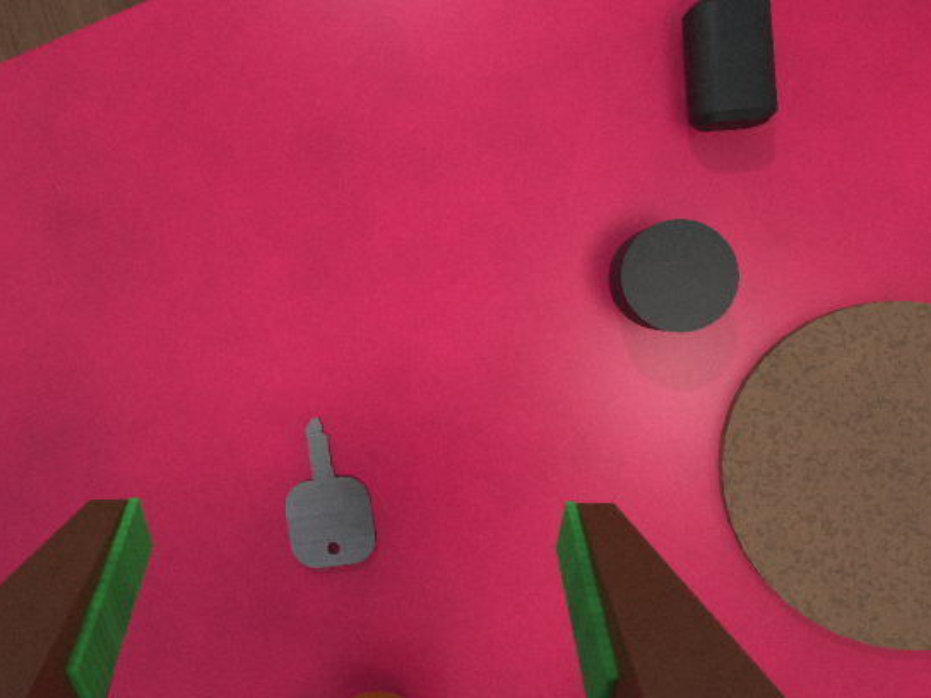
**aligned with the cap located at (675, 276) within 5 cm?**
no

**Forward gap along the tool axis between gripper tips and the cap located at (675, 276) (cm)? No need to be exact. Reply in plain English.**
Estimated 9 cm.

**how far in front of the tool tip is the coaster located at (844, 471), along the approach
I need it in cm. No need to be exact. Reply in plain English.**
Around 7 cm to go.

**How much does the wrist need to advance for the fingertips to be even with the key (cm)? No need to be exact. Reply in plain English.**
The key: 7 cm.

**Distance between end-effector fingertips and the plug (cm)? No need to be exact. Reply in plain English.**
Estimated at 17 cm.

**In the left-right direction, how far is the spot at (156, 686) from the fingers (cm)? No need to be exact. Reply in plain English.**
Roughly 7 cm left.

